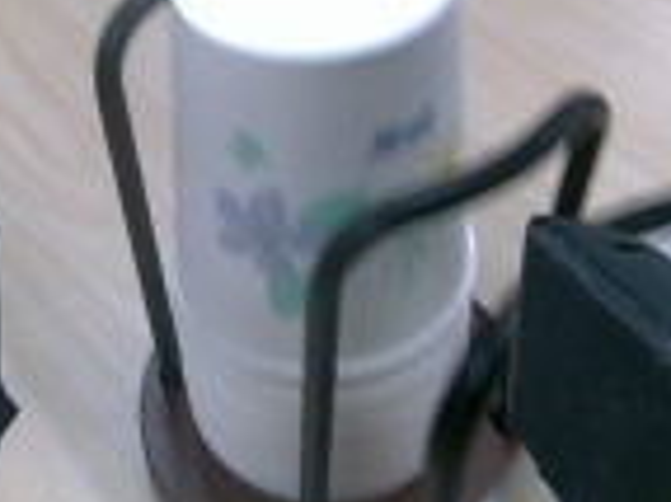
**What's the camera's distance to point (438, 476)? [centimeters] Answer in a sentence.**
From where the picture was taken, point (438, 476) is about 16.1 centimeters away.

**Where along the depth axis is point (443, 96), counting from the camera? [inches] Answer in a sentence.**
From the lens, point (443, 96) is about 7.6 inches away.

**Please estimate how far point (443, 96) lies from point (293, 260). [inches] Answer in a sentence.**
The Euclidean distance from point (443, 96) to point (293, 260) measures 1.7 inches.

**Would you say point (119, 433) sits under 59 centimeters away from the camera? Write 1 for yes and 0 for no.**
1

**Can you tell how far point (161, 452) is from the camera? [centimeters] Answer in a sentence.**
Point (161, 452) sits 27.1 centimeters from the camera.

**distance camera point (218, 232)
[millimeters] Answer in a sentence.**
From where the picture was taken, point (218, 232) is about 205 millimeters away.

